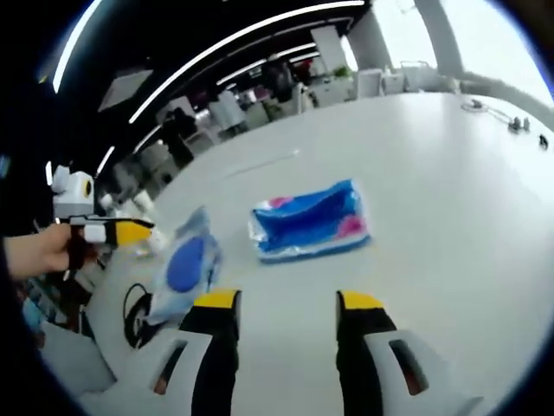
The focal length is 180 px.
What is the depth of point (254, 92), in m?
2.89
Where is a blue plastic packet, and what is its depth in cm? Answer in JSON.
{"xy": [322, 223], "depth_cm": 21.6}
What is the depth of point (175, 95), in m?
3.23
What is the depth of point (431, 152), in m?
0.25
